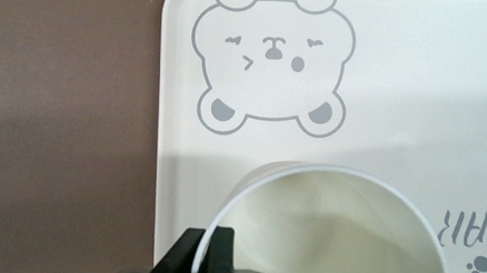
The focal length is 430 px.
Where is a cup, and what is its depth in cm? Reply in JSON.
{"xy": [329, 226], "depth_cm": 20.8}
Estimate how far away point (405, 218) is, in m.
0.16
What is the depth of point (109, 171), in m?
0.28
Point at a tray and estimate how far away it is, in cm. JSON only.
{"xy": [433, 83], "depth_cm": 27.5}
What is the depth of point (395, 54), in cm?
27.5
